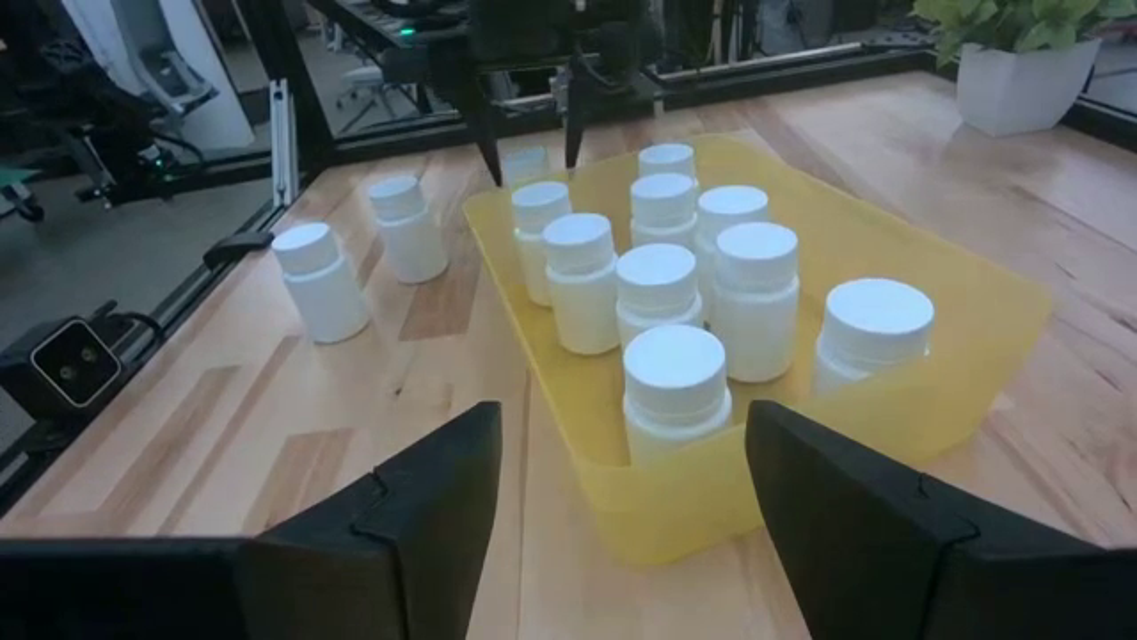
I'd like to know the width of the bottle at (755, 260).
36 mm
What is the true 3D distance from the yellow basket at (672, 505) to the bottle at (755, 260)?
114 mm
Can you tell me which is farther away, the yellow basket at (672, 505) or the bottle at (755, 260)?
the bottle
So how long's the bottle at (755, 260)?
76 mm
